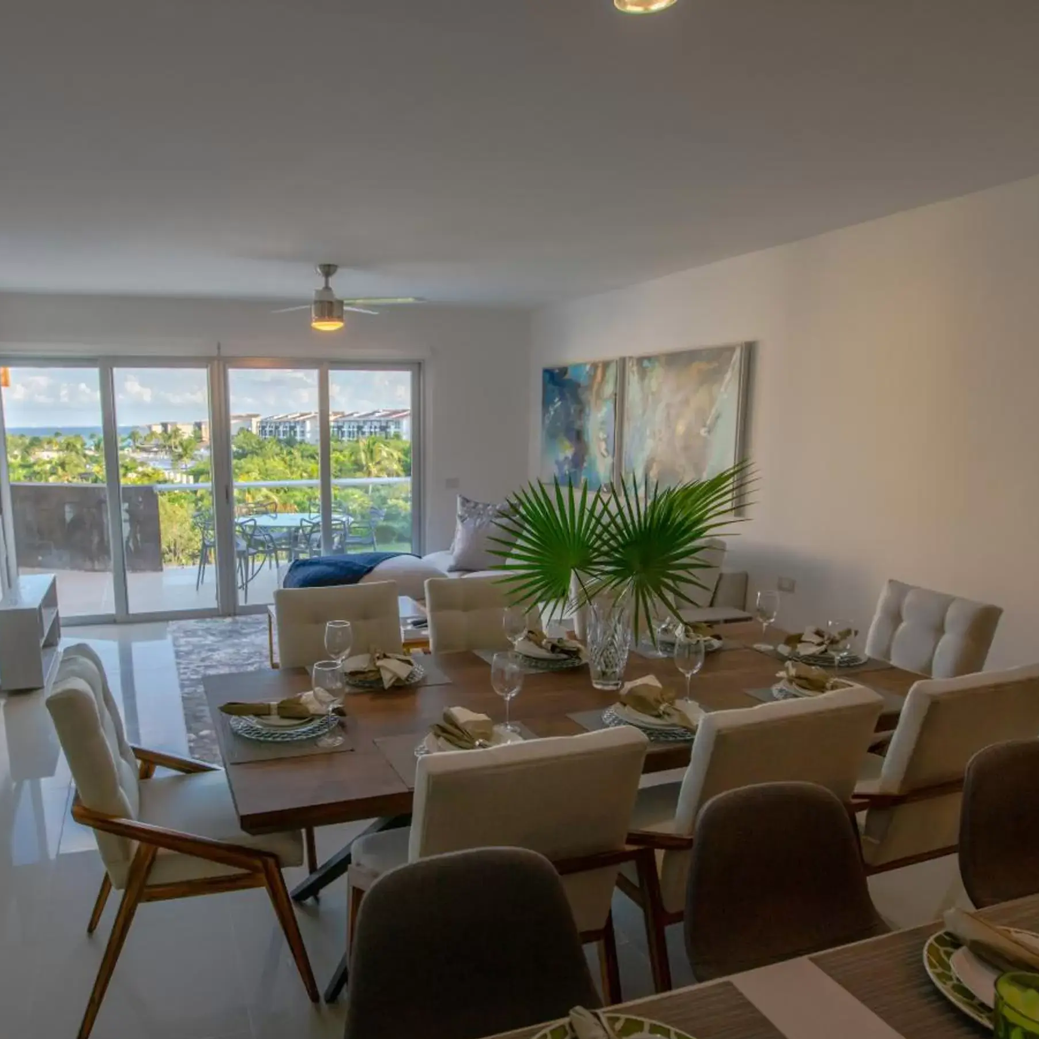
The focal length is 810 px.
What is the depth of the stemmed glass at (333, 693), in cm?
229.3
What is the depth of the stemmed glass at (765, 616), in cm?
283.8
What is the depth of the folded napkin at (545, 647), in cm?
289.5
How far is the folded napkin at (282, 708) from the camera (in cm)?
226.4
